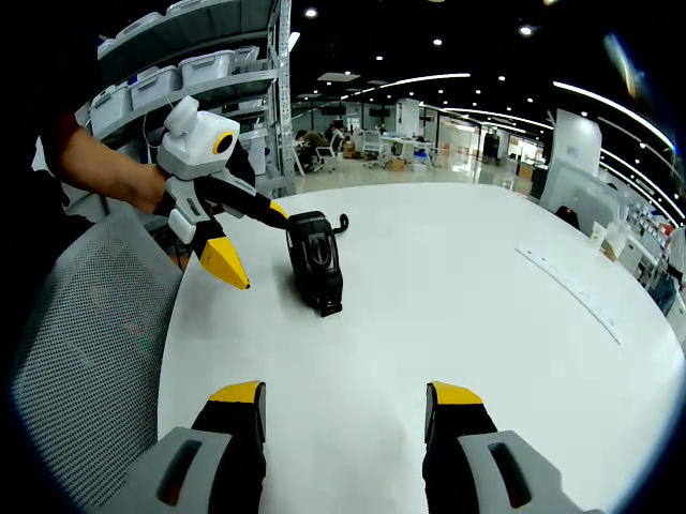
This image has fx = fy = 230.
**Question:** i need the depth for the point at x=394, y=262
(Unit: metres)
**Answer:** 0.312 m

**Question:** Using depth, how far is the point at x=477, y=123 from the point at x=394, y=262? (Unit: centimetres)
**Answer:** 701.3 cm

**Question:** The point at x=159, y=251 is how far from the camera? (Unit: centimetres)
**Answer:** 26.9 cm

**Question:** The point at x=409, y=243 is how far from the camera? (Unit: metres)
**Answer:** 0.356 m

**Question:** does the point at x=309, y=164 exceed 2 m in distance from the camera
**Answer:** Yep

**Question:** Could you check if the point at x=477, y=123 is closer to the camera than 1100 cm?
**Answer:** Yep

